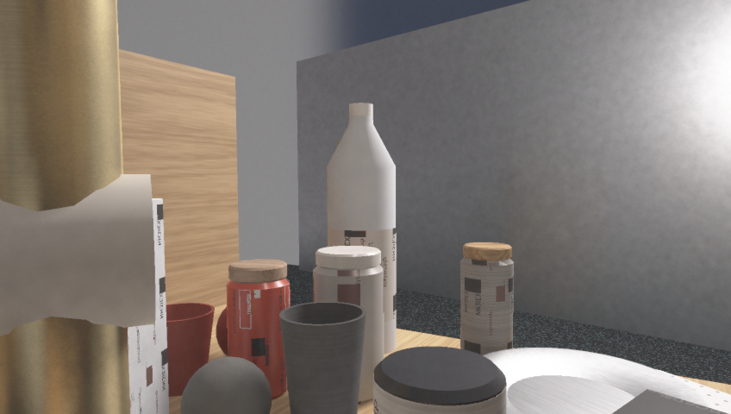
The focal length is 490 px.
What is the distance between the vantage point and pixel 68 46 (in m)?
0.214

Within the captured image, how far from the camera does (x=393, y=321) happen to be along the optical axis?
0.616 meters

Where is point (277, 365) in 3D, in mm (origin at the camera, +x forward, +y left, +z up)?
(474, 86, -154)

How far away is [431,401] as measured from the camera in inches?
8.44

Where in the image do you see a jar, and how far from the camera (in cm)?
(486,297), 56.9 cm

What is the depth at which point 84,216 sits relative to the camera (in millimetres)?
219

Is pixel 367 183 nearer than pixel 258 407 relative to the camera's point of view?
No

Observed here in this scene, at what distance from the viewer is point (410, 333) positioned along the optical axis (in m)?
0.684

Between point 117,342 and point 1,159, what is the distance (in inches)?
3.94

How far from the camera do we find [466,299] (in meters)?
0.585

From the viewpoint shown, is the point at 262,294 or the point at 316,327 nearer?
the point at 316,327

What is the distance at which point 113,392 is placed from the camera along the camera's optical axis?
0.240 meters

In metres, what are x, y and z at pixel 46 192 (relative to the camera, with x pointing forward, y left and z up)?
(0.214, 0.140, 0.006)

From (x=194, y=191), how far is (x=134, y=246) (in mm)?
590

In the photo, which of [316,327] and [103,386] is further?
[316,327]

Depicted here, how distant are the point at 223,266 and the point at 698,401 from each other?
0.685m

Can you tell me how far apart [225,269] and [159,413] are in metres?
0.453

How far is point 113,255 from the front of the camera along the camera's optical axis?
0.220 metres
